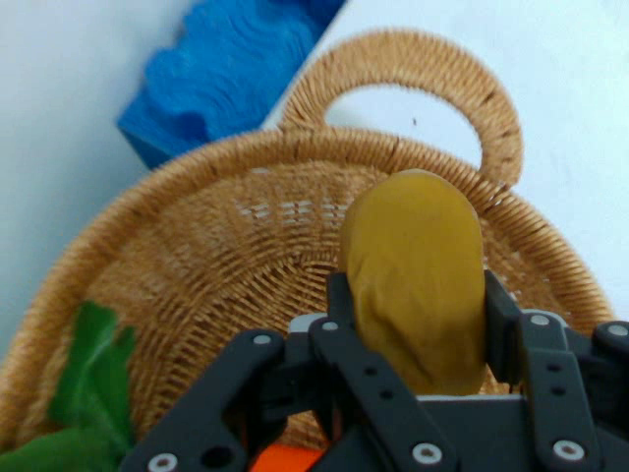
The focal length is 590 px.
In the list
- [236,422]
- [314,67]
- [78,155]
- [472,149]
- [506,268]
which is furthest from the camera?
[78,155]

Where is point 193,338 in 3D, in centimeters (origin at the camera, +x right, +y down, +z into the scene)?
(-6.5, 5.6, 31.9)

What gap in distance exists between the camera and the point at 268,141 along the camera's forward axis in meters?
0.28

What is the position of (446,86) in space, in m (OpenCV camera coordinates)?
(0.052, -0.060, 0.239)

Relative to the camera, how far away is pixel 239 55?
1.599 feet

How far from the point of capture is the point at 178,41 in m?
0.53

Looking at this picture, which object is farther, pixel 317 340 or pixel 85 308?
pixel 85 308

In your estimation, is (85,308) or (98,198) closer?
(85,308)

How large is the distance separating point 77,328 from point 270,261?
0.341ft

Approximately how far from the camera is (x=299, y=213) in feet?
1.05

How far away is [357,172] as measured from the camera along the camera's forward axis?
298mm

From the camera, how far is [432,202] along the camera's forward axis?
0.18 meters

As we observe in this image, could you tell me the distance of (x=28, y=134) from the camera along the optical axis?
0.43 metres

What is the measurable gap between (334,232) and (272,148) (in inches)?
2.64

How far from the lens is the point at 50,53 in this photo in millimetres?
430

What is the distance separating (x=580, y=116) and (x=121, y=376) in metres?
0.31

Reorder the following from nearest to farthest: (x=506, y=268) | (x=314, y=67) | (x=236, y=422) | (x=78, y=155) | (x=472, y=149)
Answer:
(x=236, y=422) → (x=314, y=67) → (x=506, y=268) → (x=472, y=149) → (x=78, y=155)

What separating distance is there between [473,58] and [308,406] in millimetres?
158

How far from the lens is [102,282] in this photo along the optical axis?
28.6 cm

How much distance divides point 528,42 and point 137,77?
0.31 meters

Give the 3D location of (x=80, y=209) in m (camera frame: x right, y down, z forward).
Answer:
(-0.193, -0.021, 0.492)

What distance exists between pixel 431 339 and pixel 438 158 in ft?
0.42

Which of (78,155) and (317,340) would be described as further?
(78,155)
